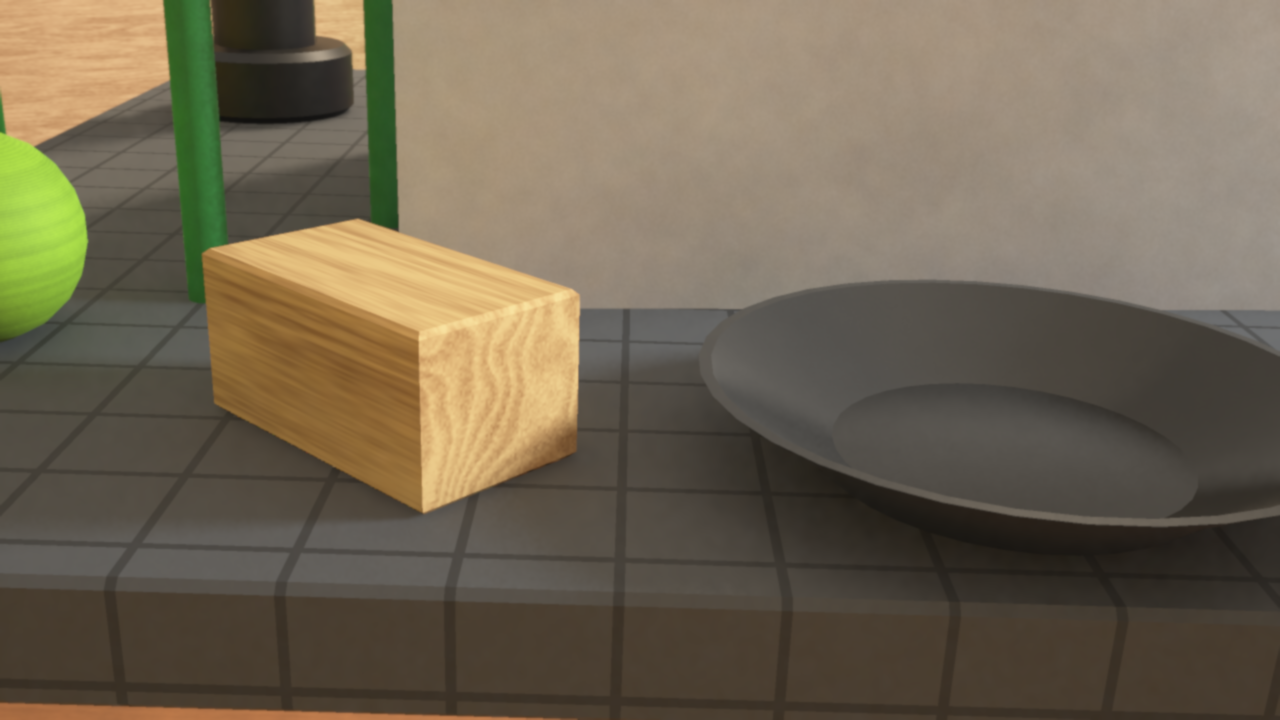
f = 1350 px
Measured in 3D, the distance from the plate at <1010, 410> to the point at <1029, 271> is 0.102 meters.
The distance from the point at <160, 44> to the block at <395, 358> is 2.687 meters.
The camera is separated from the plate at <1010, 410> by 0.349 meters.
The distance from the camera to the block at <395, 358> is 0.283 meters.
